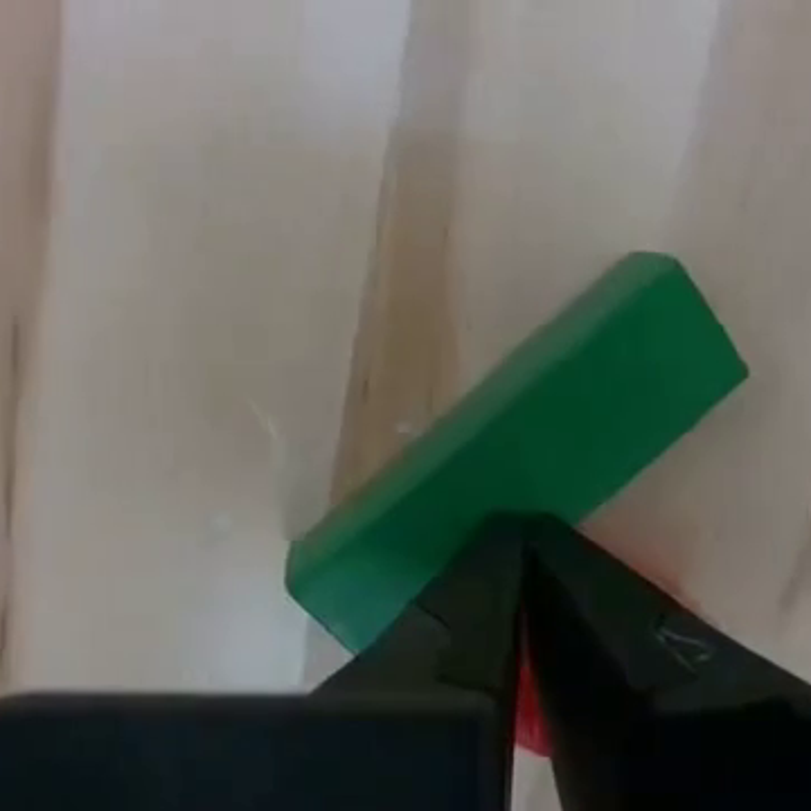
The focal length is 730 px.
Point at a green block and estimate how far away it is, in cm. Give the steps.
Location: (611, 381)
Endpoints: (325, 626), (703, 302)
Span in pixels = √((703 - 325)² + (626 - 302)²) = 498 px
Physical span ≈ 7.2 cm
Distance = focal length · physical span / span in pixels = 730 · 7.2 / 498 = 10.6 cm
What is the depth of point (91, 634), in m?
0.114
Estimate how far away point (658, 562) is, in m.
0.132
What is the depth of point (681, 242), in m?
0.116
